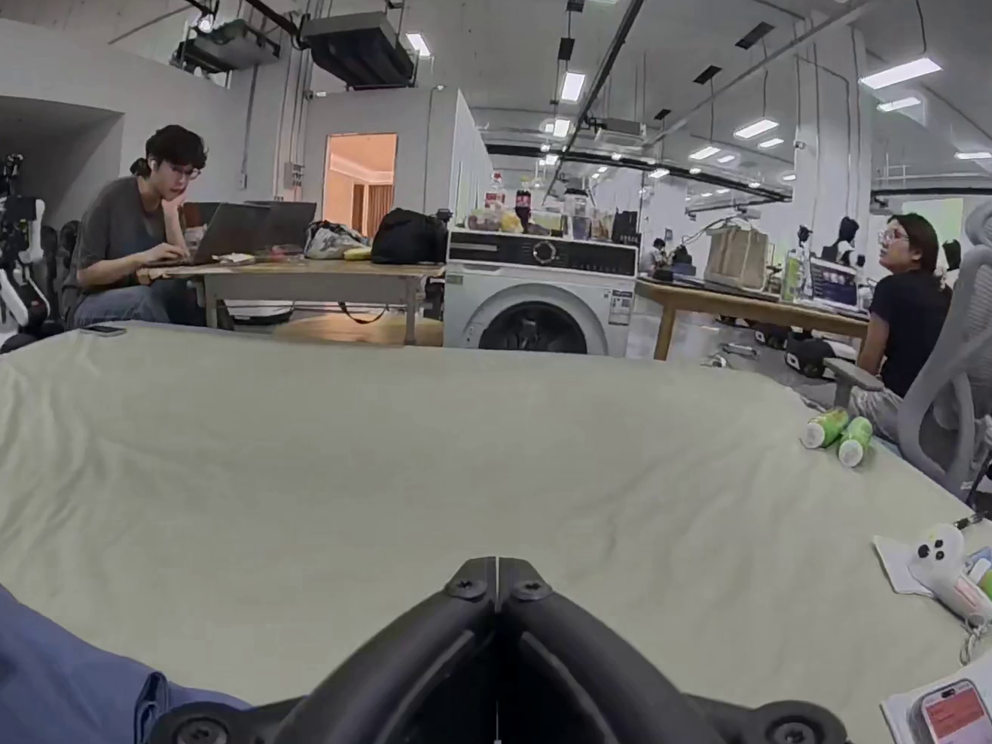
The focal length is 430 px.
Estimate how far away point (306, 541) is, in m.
0.315
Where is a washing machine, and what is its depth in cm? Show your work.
Position in the image: (517, 292)
Edge pixels: (445, 287), (633, 301)
Span in pixels = √((633 - 445)² + (301 - 287)²) = 189 px
Real span ≈ 58.0 cm
Depth = focal length · real span / span in pixels = 430 · 58.0 / 189 = 132.0 cm
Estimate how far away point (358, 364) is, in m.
0.813
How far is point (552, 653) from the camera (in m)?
0.070
